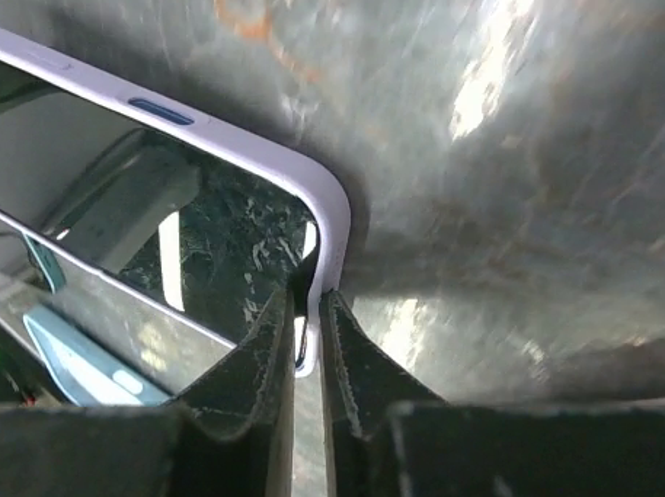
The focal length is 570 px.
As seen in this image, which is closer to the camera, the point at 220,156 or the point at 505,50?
the point at 505,50

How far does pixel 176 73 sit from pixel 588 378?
0.401ft

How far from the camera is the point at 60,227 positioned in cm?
19.1

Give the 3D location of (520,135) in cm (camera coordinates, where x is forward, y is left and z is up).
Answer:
(10.0, -3.3, 2.0)

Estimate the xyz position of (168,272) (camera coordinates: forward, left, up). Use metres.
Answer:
(0.174, 0.051, -0.007)

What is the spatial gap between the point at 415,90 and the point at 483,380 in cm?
7.3

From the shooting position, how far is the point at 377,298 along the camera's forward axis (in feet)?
0.484

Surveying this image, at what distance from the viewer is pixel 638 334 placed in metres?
0.108

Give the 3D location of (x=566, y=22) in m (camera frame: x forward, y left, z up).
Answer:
(0.085, -0.036, 0.034)

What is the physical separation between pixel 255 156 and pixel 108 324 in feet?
0.637

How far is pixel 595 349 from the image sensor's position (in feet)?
0.379

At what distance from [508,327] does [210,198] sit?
0.077 metres

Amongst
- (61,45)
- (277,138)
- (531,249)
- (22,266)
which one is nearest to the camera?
(531,249)

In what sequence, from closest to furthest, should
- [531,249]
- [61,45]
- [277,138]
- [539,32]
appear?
[539,32] → [531,249] → [277,138] → [61,45]

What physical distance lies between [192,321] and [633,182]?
0.134 meters

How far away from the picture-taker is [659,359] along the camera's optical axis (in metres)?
0.108

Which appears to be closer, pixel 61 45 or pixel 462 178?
pixel 462 178

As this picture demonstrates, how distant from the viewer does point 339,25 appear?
109 millimetres

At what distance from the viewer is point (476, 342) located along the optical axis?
0.135 metres

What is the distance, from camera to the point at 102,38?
15.8 centimetres

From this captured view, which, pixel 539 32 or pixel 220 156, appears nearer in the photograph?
pixel 539 32

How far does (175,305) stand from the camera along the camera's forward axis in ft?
0.600
